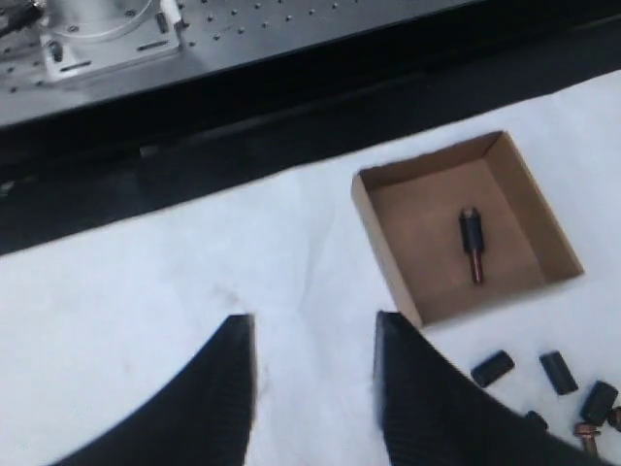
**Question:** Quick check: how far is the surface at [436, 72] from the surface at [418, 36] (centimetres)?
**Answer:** 5.0cm.

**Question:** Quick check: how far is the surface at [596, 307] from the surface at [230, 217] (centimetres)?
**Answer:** 36.3cm.

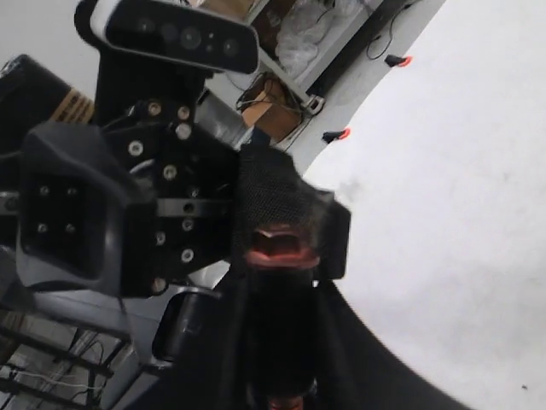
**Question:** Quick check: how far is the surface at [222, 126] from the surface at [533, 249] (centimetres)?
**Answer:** 289.5cm.

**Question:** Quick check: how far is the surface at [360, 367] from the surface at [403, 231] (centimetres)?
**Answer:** 46.2cm.

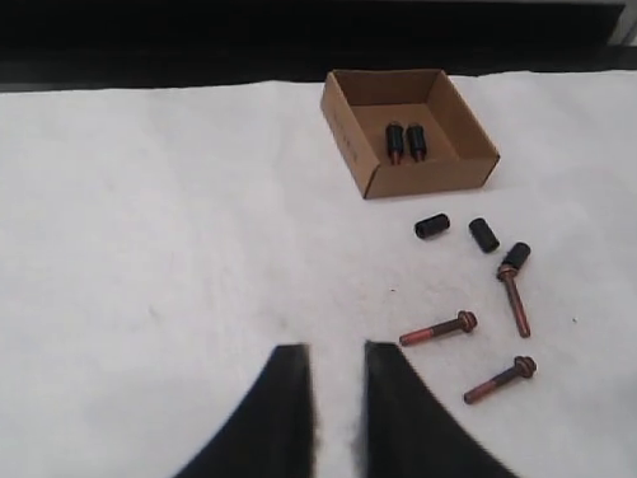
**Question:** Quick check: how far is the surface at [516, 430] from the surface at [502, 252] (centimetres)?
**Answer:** 19.2cm.

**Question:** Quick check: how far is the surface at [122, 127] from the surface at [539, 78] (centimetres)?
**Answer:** 57.5cm.

